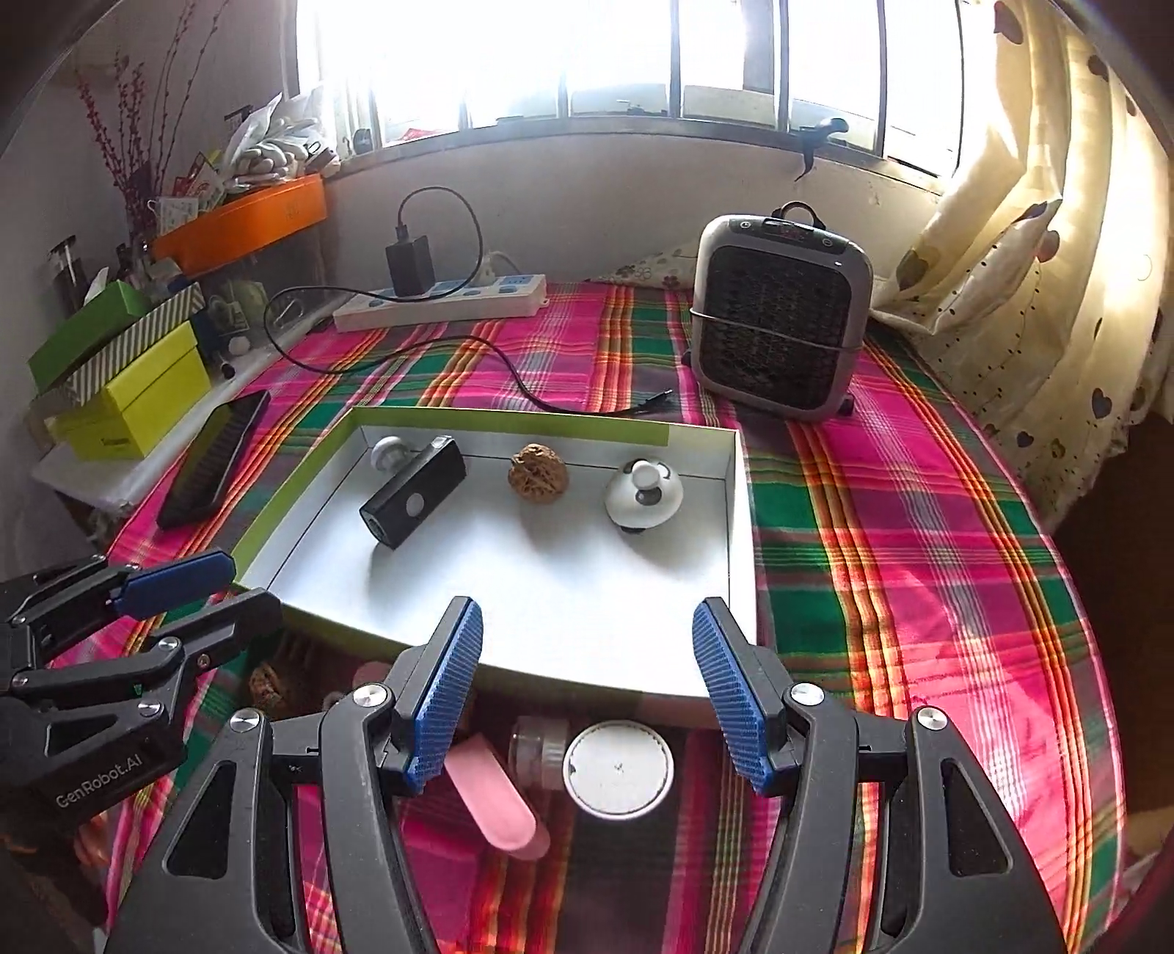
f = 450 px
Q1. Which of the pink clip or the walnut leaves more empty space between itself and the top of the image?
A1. the pink clip

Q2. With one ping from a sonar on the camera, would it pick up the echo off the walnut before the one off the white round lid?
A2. no

